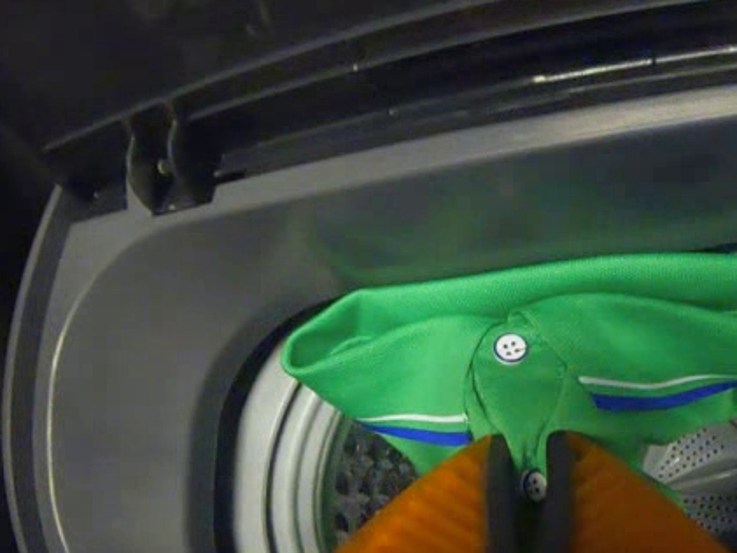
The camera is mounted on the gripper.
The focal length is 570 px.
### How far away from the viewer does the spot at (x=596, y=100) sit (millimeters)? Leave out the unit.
122

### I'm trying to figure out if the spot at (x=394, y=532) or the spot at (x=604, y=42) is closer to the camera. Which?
spot at (x=394, y=532)

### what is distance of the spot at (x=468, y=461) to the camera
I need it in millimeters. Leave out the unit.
136

